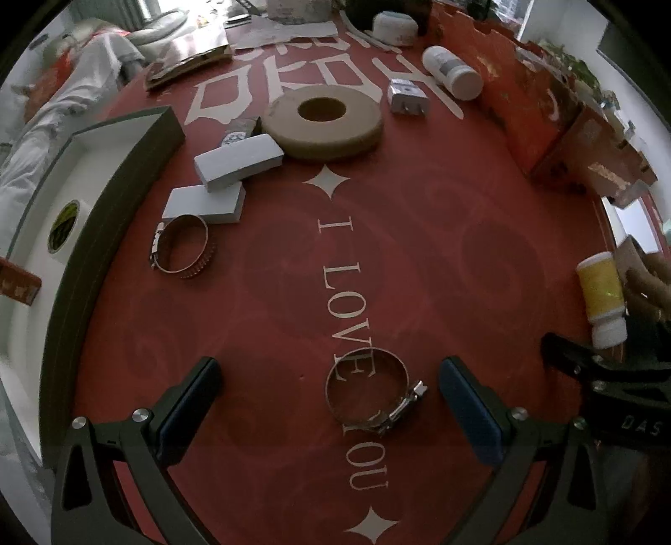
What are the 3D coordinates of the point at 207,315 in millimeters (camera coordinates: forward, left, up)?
(119, 61, -15)

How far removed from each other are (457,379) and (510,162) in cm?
18.5

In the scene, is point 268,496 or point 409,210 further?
point 409,210

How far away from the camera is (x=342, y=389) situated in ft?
0.356

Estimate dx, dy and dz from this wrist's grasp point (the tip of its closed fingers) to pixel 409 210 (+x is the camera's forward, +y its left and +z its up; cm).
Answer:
(0.7, -4.6, 7.8)

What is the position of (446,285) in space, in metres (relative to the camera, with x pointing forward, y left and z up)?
(0.124, -0.061, 0.000)

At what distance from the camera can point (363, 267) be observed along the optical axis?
0.415 ft

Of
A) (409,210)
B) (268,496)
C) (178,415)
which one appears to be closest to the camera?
(178,415)

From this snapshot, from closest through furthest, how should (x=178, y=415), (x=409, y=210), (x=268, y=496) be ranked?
(x=178, y=415) → (x=268, y=496) → (x=409, y=210)

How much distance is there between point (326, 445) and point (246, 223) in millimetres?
120

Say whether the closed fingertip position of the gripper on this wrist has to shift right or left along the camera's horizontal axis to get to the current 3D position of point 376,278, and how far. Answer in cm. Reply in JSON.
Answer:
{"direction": "right", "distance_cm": 2.3}

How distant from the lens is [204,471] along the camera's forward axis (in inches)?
3.69

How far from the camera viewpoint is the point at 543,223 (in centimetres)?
13.9

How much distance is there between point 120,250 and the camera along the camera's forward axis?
0.132 meters

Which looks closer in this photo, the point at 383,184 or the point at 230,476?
the point at 230,476

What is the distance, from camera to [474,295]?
0.400 ft

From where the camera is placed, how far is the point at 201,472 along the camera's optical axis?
93 mm

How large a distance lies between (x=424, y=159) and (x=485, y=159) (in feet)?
0.192

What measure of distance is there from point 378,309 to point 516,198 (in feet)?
0.454

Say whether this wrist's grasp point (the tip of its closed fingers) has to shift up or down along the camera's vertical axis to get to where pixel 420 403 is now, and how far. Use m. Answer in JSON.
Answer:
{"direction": "down", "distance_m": 0.020}

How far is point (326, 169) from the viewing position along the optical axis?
0.147 meters

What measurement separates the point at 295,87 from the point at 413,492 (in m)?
0.304

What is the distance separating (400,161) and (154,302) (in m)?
0.173

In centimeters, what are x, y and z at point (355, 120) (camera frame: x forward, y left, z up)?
(14.1, -1.7, 10.7)

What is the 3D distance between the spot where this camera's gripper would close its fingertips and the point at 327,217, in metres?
0.072

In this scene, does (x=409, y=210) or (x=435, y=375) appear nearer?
(x=435, y=375)

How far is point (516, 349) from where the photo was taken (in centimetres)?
11.2
